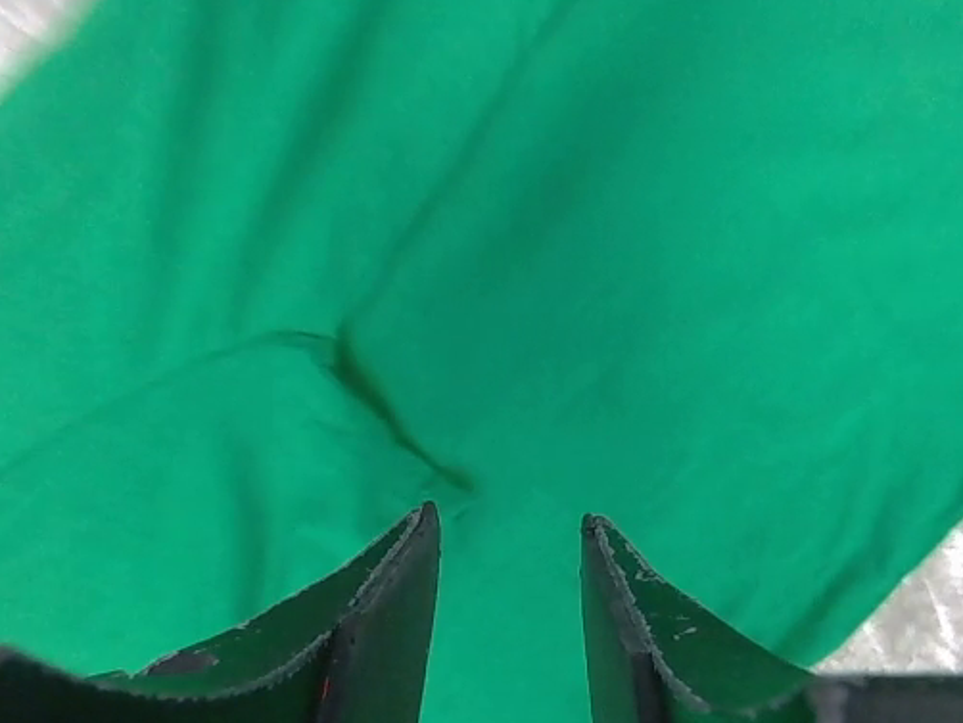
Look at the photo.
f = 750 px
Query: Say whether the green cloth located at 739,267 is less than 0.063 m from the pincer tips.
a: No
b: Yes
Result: a
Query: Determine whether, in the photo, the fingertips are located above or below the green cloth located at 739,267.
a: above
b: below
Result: b
